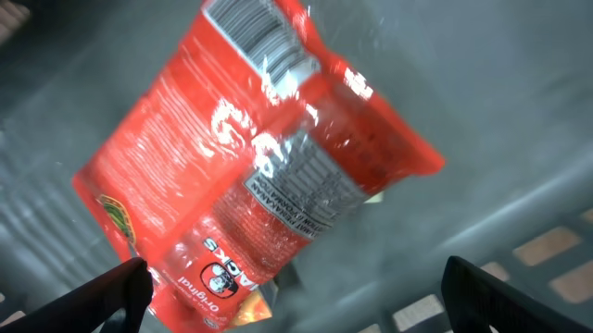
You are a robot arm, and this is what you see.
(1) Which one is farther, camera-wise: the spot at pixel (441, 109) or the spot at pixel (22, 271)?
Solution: The spot at pixel (22, 271).
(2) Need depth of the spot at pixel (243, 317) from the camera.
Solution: 16.4 cm.
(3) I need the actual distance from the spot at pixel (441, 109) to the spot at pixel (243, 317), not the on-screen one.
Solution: 15.4 cm.
